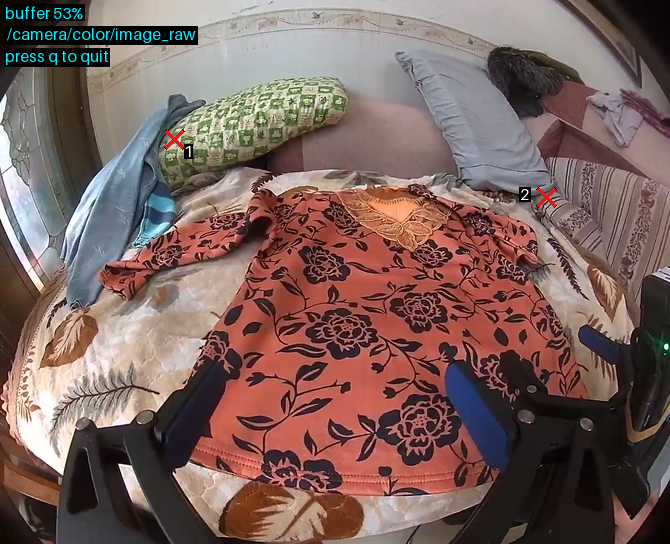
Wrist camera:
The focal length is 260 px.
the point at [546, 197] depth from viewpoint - 22.3 inches
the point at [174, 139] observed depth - 18.4 inches
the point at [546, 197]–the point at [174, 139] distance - 42.2 inches
